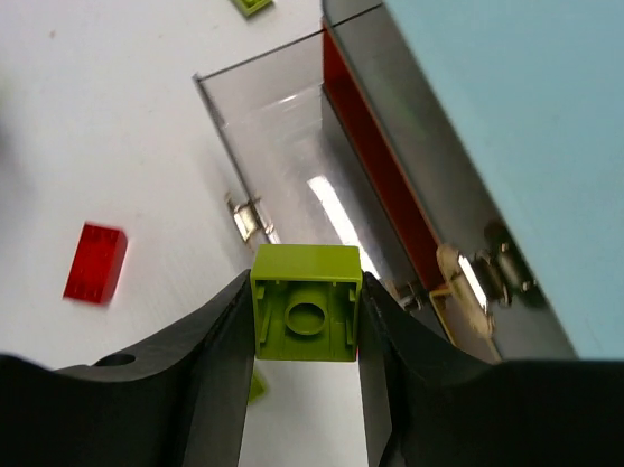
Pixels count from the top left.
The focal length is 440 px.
From where this photo was taken, how far away is point (93, 430) (centimetres)? Just the number.
=> 4.9
How do point (212, 67) and point (553, 94) compare, which is closer to the camera?
=> point (553, 94)
From the camera, how far is point (230, 408) (centimetres)? Just the number.
=> 10.1
what depth is point (466, 206) at
In centimetres, please. Just the number.
=> 17.4
what is distance of point (296, 188) to the camera
In centimetres, please. Just the number.
=> 38.4
Roughly how far is point (466, 206) from point (296, 188) in the actual scene (centimetres)? Just the number.
=> 22.5
